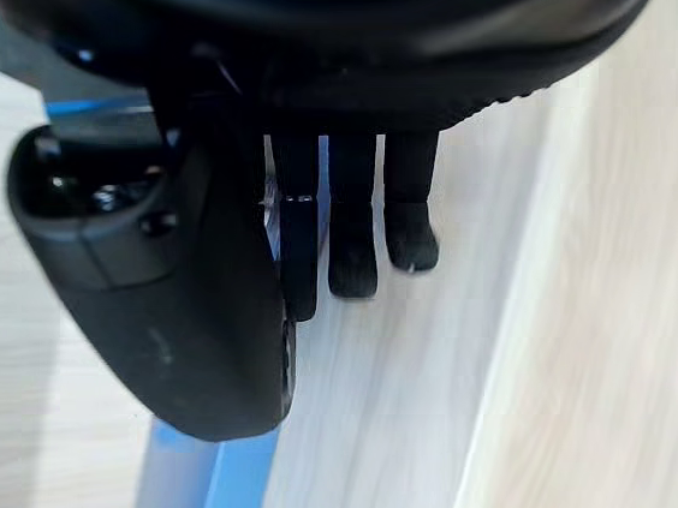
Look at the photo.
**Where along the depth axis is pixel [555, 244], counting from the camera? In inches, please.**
5.4 in

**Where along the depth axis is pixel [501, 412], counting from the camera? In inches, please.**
5.6 in

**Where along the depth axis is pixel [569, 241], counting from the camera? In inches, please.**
5.6 in

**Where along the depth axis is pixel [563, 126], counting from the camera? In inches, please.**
4.6 in

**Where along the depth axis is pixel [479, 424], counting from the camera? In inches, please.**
5.0 in

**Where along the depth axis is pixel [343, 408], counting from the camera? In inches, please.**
6.6 in

